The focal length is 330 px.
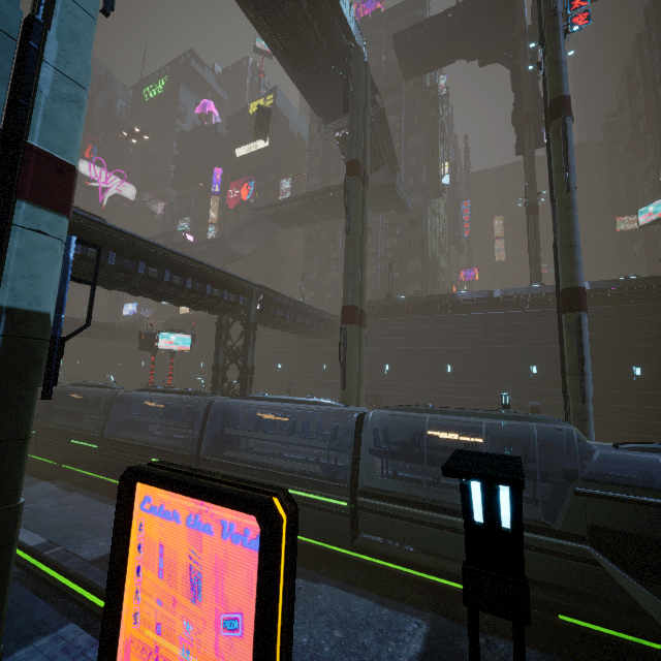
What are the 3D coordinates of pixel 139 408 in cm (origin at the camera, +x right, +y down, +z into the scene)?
(-1257, 514, 2180)

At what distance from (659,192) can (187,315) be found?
73390 millimetres

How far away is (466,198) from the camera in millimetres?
70688

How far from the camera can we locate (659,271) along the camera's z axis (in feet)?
170

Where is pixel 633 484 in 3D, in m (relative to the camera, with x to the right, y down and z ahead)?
(9.68, 4.93, 10.55)

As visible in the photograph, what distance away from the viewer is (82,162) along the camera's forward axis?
7212cm

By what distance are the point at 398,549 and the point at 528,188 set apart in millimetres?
31460

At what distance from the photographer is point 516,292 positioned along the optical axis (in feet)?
88.8

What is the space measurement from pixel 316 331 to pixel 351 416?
13.7 meters

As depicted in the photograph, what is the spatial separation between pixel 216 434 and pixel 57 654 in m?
9.86

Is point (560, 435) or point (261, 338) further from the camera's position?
point (261, 338)

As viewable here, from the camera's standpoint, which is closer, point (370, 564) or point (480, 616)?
point (480, 616)

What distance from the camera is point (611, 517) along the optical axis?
8.81 m

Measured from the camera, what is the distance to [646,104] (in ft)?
167

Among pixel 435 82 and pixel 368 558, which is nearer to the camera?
pixel 368 558

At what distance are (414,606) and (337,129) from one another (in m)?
34.8

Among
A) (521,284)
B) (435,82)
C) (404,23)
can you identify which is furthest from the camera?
(521,284)

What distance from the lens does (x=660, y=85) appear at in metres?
43.7

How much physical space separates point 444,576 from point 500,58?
150 feet

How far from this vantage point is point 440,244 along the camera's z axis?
52.1 m

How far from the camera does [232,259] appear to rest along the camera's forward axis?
47344 mm

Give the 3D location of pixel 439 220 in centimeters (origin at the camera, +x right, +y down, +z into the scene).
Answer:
(1572, -1587, 4769)

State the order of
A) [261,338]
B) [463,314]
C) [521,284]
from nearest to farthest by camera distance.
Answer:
[463,314] → [261,338] → [521,284]
